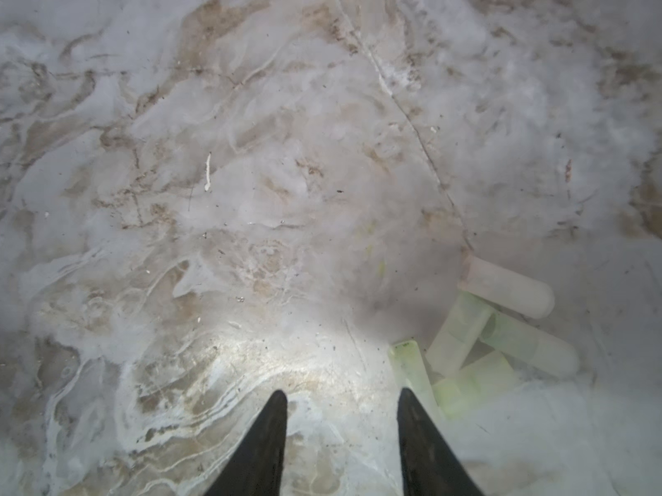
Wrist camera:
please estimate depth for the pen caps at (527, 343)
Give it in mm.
119 mm.
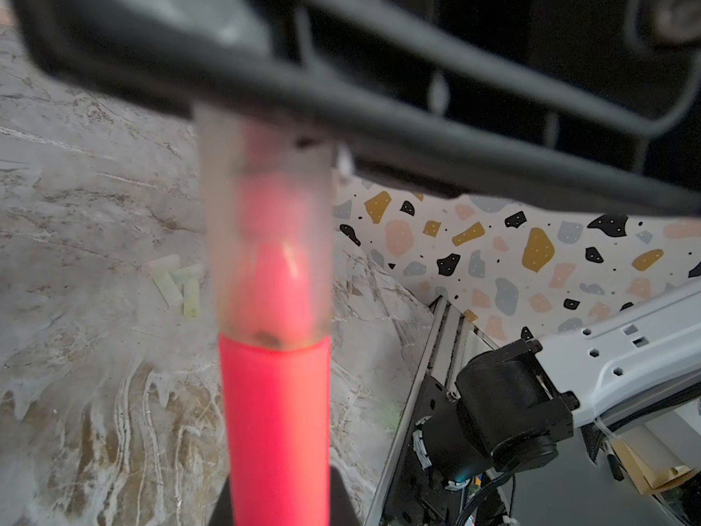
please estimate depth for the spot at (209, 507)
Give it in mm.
256 mm.
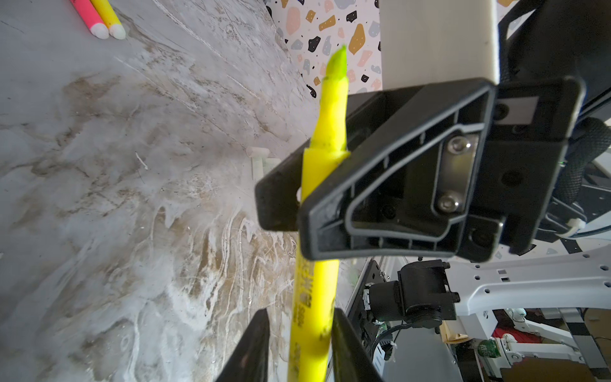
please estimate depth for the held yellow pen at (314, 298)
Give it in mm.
76 mm.
